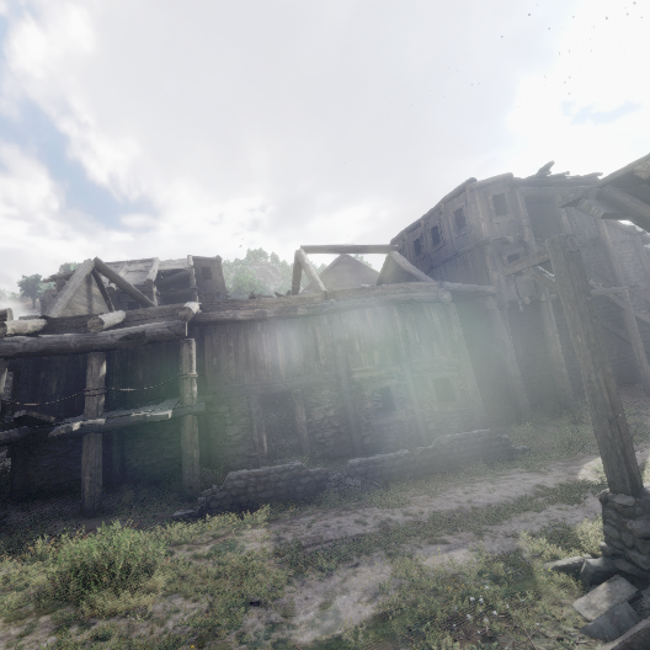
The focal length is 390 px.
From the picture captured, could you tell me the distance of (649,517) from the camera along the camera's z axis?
5.04 meters

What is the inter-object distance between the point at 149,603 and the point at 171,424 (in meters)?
7.37

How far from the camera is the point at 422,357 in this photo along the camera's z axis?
14.8 m

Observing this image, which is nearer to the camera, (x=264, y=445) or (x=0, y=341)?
(x=0, y=341)

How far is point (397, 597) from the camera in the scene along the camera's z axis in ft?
18.1

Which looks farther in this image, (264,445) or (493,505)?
(264,445)

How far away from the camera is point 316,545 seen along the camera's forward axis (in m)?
7.23

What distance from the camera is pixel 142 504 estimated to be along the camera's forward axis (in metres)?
10.4

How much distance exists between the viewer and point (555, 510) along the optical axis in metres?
7.54

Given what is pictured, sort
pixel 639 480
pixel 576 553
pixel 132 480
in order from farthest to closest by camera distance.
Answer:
pixel 132 480
pixel 576 553
pixel 639 480

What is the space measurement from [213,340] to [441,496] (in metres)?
8.43

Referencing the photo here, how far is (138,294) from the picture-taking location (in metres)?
18.5

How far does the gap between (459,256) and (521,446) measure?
31.3 feet

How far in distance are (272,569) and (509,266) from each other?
6.31 meters

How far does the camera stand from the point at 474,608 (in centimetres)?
519

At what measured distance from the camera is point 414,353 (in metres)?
14.8

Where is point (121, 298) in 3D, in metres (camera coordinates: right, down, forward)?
(-13.02, -1.80, 25.75)

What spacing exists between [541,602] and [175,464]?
10622 millimetres

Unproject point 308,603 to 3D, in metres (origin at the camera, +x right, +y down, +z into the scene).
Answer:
(-0.21, 3.70, 5.56)

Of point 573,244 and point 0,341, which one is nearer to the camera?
point 573,244

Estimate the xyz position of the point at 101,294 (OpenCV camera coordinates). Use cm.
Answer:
(-1036, -147, 1869)

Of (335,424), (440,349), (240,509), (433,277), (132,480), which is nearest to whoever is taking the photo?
(240,509)

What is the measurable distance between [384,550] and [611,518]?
338 cm
